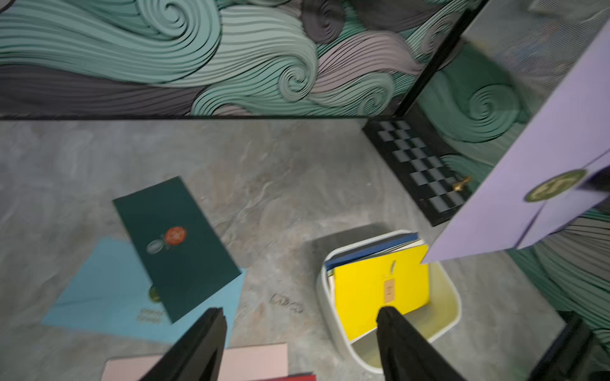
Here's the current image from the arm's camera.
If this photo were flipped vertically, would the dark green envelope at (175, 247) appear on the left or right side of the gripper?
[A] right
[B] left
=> [B]
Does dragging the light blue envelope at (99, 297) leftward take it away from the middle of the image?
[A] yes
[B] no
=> [A]
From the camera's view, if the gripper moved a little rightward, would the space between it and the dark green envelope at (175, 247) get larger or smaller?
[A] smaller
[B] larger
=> [B]
